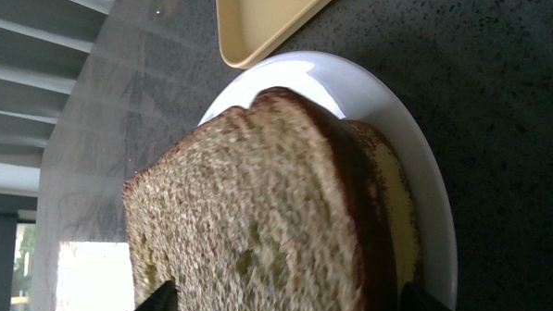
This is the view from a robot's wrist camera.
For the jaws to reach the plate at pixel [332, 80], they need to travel 0.024 m right, 0.039 m up and 0.088 m forward.
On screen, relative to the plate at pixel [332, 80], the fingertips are lower.
